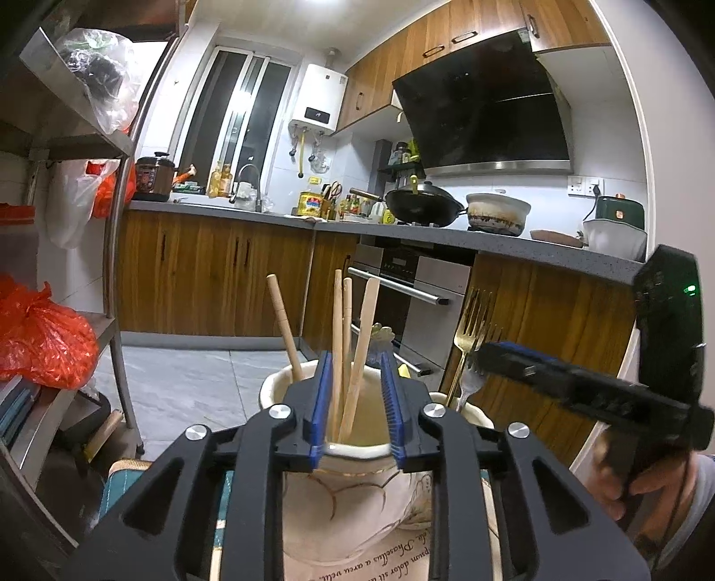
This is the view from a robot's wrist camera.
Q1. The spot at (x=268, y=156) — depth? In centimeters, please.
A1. Approx. 187.0 cm.

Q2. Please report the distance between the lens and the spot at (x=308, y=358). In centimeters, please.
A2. Approx. 153.3 cm.

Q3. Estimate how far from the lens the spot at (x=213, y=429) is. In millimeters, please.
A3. Approx. 828 mm.

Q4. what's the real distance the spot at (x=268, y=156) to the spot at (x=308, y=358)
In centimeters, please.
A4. Approx. 152.9 cm.

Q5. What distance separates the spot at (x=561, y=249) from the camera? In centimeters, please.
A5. Approx. 41.7 cm.

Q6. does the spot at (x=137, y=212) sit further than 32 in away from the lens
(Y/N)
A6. Y.

